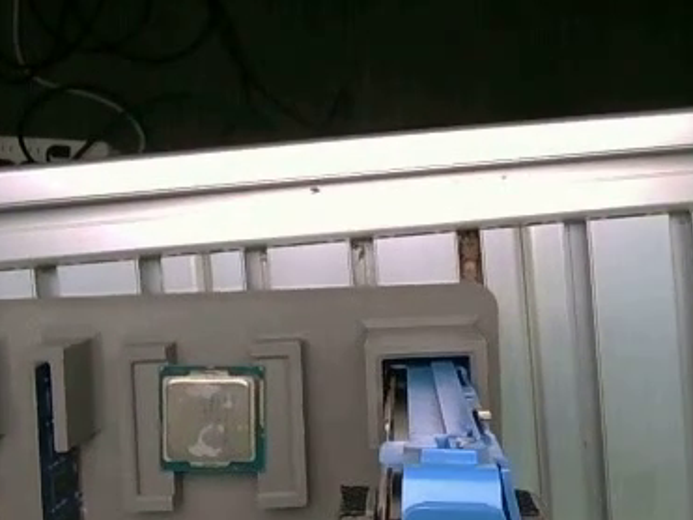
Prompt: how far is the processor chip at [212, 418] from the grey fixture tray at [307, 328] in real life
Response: About 2 in.

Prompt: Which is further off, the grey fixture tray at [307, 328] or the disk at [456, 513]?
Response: The grey fixture tray.

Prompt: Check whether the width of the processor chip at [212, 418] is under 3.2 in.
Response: Yep.

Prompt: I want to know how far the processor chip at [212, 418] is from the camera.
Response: About 10 in.

